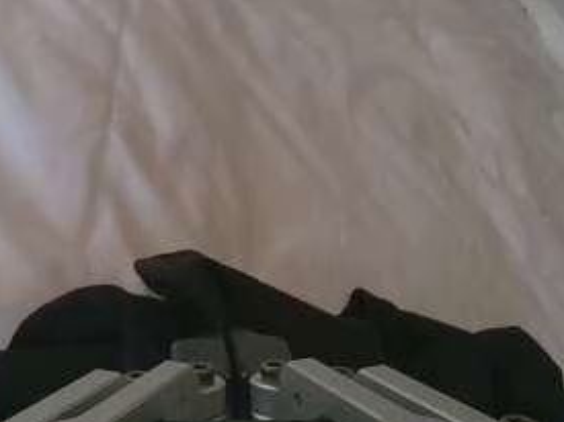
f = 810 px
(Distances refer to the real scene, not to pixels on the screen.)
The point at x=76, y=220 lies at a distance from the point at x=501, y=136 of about 23.1 in.
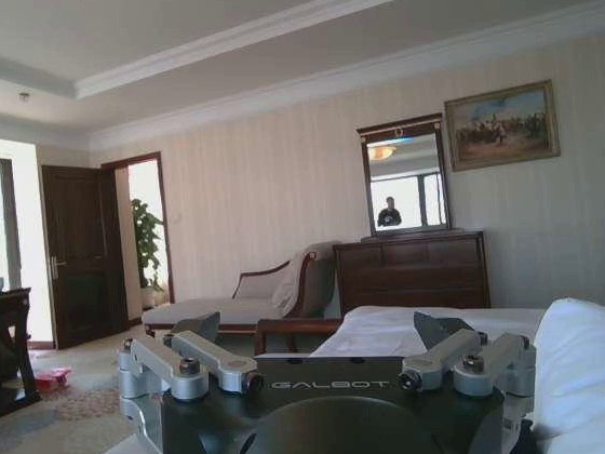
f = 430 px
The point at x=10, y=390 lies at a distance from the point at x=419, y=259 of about 124.3 in.
